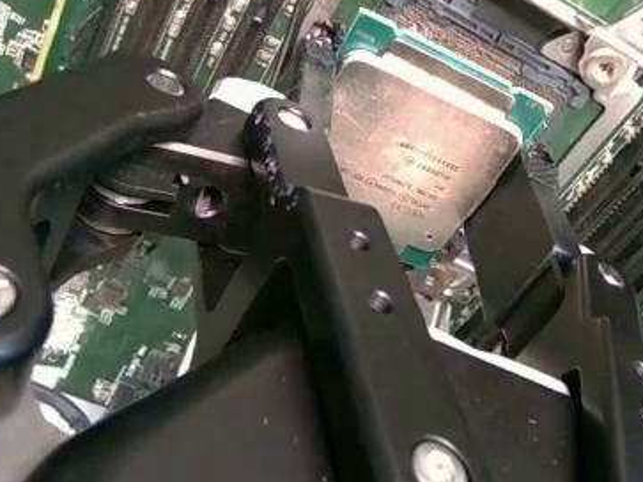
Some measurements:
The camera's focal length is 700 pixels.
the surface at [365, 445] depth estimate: 0.06m
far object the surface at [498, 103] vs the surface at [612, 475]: The surface at [498, 103]
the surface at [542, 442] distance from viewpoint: 0.08m
